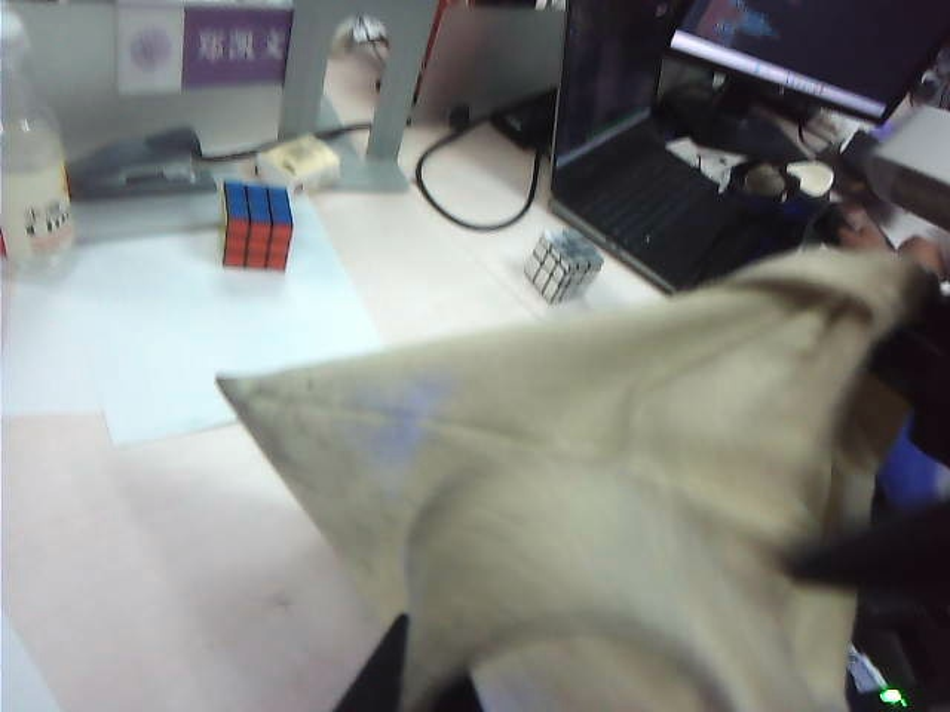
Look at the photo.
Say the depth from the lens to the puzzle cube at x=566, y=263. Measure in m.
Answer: approx. 0.756 meters
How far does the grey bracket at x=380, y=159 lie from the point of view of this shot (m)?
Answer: approx. 0.853 meters
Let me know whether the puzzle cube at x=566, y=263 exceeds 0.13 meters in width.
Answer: nope
